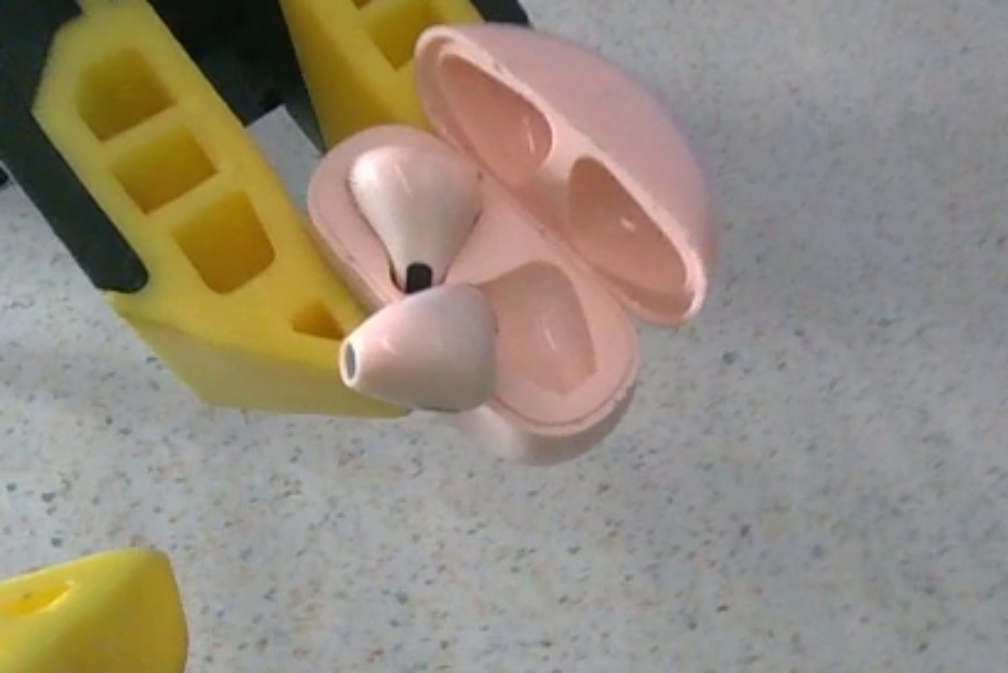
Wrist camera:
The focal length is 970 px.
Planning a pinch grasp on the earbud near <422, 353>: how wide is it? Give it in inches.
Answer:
0.6 inches.
